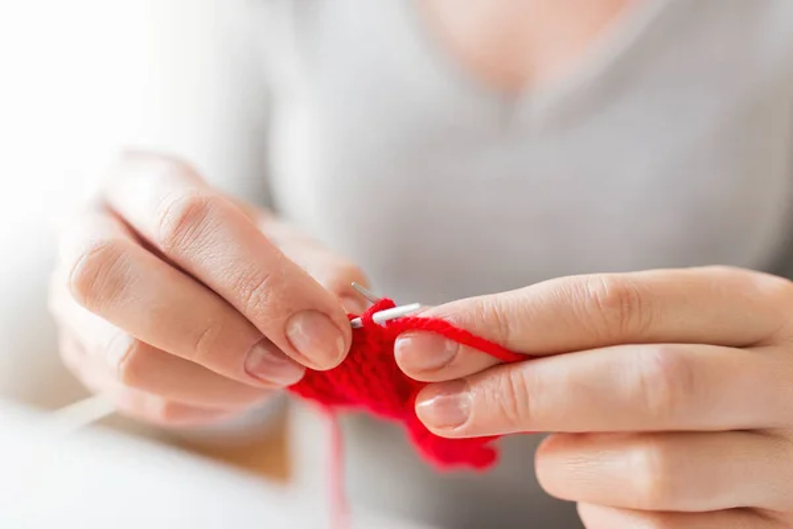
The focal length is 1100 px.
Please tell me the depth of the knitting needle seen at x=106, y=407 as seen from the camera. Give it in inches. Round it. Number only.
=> 13
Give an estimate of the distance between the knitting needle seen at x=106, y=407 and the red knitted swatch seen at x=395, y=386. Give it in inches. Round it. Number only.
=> 5
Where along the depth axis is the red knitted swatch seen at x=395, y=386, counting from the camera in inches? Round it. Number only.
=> 10
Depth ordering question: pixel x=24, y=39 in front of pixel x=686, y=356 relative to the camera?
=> nope
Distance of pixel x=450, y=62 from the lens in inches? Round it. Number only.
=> 13
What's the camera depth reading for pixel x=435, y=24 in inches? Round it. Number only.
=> 13
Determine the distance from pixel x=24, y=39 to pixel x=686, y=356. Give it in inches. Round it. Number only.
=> 12
